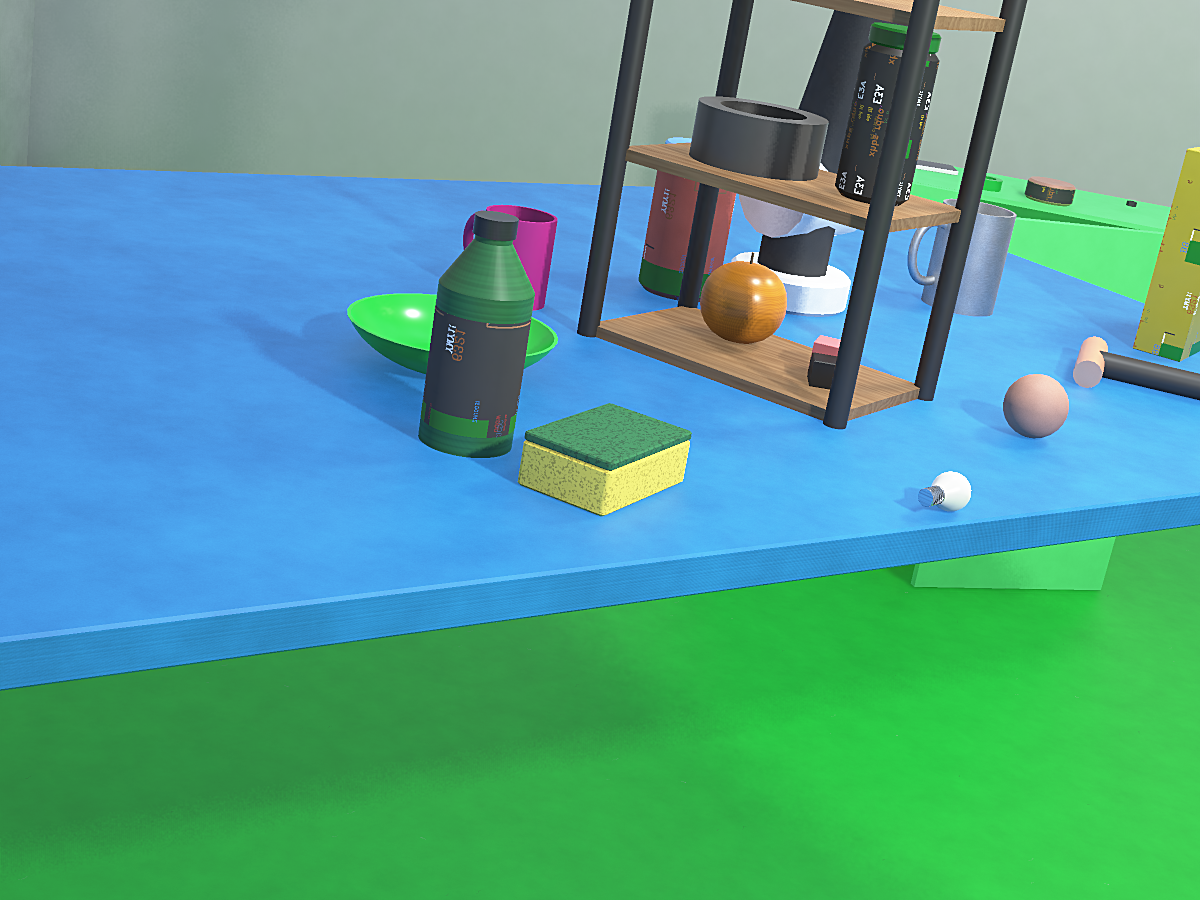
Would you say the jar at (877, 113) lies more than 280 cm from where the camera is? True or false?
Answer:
False.
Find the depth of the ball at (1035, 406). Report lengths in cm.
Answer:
142 cm.
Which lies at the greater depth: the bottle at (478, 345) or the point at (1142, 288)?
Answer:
The point at (1142, 288).
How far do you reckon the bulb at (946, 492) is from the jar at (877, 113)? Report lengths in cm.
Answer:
34 cm.
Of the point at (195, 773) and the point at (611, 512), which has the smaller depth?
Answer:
The point at (611, 512).
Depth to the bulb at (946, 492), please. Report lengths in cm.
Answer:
123 cm.
